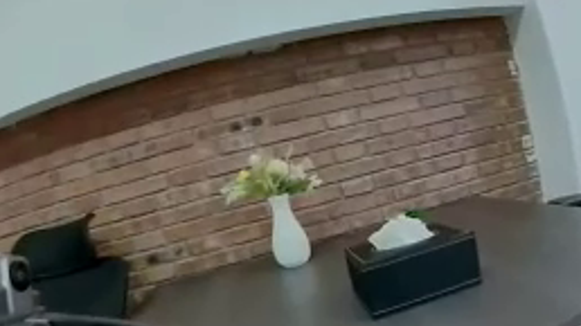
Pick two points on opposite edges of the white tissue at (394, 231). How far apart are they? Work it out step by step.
True size ≈ 10.3 cm
Edge pixels: (369, 238), (424, 224)
Apparent size = √((424 - 369)² + (238 - 224)²) = 57 px
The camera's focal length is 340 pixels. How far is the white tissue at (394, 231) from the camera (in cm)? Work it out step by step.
Distance = focal length · true size / apparent size = 340 · 10.3 / 57 = 61.4 cm
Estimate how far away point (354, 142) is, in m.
1.14
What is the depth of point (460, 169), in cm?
120.4
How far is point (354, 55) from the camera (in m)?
1.13
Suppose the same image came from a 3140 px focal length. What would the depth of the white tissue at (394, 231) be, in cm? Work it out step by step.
Distance = focal length · true size / apparent size = 3140 · 10.3 / 57 = 567.4 cm
